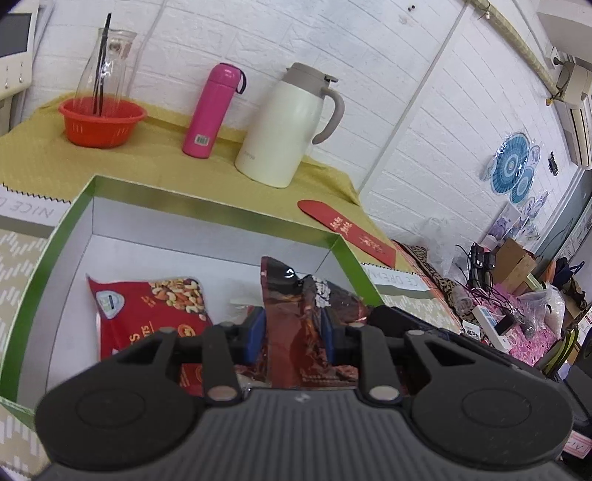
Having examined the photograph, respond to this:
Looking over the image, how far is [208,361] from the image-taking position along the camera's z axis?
7.2 cm

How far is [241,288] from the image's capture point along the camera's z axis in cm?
27.7

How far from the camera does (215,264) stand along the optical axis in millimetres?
283

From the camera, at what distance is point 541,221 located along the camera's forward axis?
1.40 meters

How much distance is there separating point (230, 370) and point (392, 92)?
0.75 meters

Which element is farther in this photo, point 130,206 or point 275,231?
point 275,231

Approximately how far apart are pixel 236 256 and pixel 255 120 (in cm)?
35.1

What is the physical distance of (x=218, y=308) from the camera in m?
0.24

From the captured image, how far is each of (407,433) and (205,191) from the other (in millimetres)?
433

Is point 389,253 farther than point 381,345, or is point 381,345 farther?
point 389,253

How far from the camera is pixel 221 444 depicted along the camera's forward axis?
43mm

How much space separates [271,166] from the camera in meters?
0.54

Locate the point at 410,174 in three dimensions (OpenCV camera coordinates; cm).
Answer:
(33.2, -22.7, 81.1)

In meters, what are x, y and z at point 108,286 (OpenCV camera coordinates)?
(-0.159, 0.033, 0.181)

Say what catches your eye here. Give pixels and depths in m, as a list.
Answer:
- red basket (102, 122): 0.311 m
- cream thermos jug (289, 126): 0.498 m
- cluttered table (500, 296): 1.013 m
- open green box (207, 202): 0.247 m
- pink bottle (213, 111): 0.467 m

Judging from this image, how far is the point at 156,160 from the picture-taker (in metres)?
0.42

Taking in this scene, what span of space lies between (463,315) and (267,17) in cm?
93.8

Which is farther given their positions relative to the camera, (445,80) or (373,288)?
(445,80)
